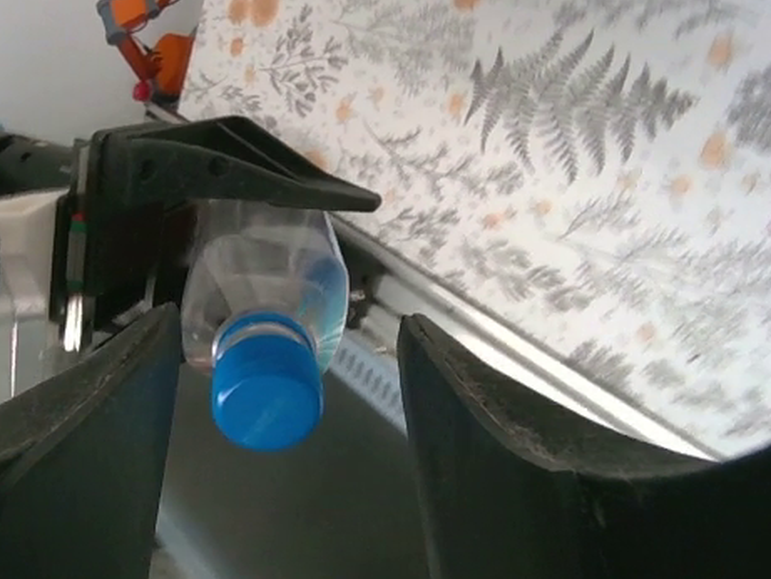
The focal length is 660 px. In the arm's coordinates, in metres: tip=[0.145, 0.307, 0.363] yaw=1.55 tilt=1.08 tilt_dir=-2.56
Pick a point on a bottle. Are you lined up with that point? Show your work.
Bottle: at (265, 307)
Where the gripper would land if lowered straight down: (723, 250)
Gap right in the picture ≈ -0.044 m
Gap up in the picture ≈ -0.005 m
Picture right, in the arm's axes = (cos(yaw), sin(yaw)) = (cos(1.55), sin(1.55)) = (0.021, 1.000)
Picture up, in the arm's axes = (-sin(yaw), cos(yaw)) = (-1.000, 0.021)
Move = gap right × picture right + gap up × picture up = -0.044 × (0.021, 1.000) + (-0.005) × (-1.000, 0.021) = (0.004, -0.044) m
Target = tip + move = (0.145, 0.307) + (0.004, -0.044) = (0.149, 0.263) m
Distance to move = √(0.004² + (-0.044)²) = 0.044 m
Lined up (within 0.02 m)? 0.044 ≥ 0.02, so no
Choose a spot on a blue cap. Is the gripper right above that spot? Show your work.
Blue cap: at (265, 379)
Where the gripper would land if lowered straight down: (723, 250)
Gap right in the picture ≈ -0.021 m
Gap up in the picture ≈ -0.019 m
Picture right, in the arm's axes = (cos(yaw), sin(yaw)) = (cos(1.55), sin(1.55)) = (0.021, 1.000)
Picture up, in the arm's axes = (-sin(yaw), cos(yaw)) = (-1.000, 0.021)
Move = gap right × picture right + gap up × picture up = -0.021 × (0.021, 1.000) + (-0.019) × (-1.000, 0.021) = (0.019, -0.021) m
Target = tip + move = (0.145, 0.307) + (0.019, -0.021) = (0.164, 0.286) m
Distance to move = √(0.019² + (-0.021)²) = 0.028 m
Lined up (within 0.02 m)? 0.028 ≥ 0.02, so no
